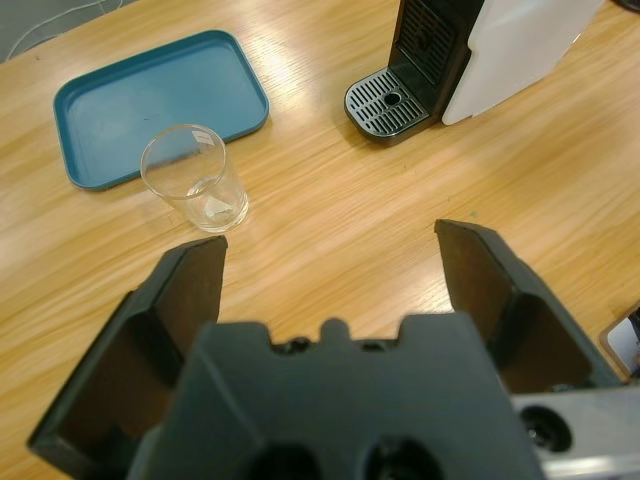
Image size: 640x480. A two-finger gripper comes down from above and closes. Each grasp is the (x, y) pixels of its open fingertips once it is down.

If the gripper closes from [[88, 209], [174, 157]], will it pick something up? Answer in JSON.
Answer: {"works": false, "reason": "finger_hits_object"}

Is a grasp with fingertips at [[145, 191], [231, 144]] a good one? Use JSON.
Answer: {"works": true}

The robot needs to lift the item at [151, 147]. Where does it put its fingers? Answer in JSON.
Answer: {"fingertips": [[148, 198], [231, 145]]}

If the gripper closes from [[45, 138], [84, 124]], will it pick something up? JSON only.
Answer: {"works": true}

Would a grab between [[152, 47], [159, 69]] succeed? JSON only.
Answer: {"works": true}

